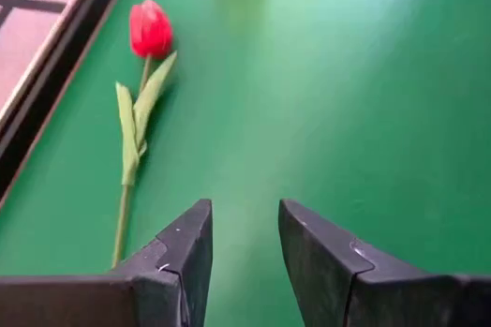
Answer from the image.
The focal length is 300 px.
Which edge of the photo, right or left, is the leaf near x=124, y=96 farther from?
right
If only the right half of the picture were kept, would the leaf be cropped out?
yes
When a scanner sweeps this picture from top to bottom, does it reach the flower near x=151, y=30 earlier than the leaf?
yes
